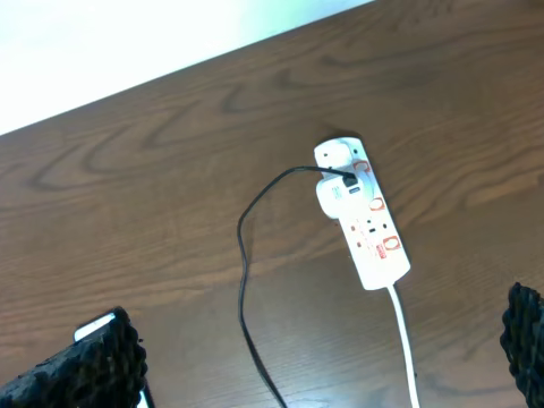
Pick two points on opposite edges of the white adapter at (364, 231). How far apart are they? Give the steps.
Physical size ≈ 20.5 cm
Edge pixels: (328, 140), (386, 285)
Apparent size = √((386 − 328)² + (285 − 140)²) = 156 px
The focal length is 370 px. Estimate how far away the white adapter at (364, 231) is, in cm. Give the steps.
Depth = focal length × physical size / apparent size = 370 × 20.5 / 156 = 48.6 cm
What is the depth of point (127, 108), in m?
0.587
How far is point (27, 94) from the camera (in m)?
0.541
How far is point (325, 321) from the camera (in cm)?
48.2
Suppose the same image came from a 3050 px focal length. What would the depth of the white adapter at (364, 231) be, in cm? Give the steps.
Depth = focal length × physical size / apparent size = 3050 × 20.5 / 156 = 400.8 cm
